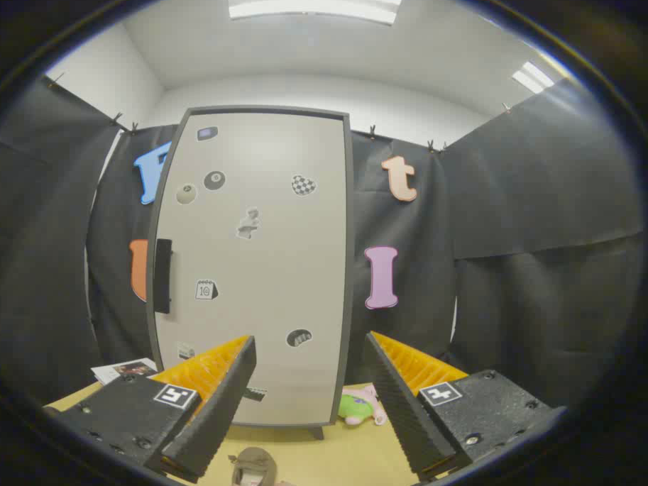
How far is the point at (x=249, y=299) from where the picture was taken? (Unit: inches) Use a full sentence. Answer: From the viewpoint of this photo, the point at (x=249, y=299) is 14.0 in away.
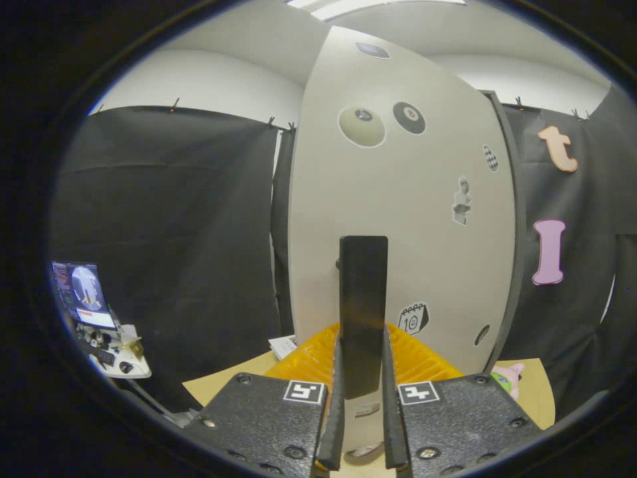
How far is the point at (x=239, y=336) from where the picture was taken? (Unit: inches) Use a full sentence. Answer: From the viewpoint of this photo, the point at (x=239, y=336) is 38.8 in away.
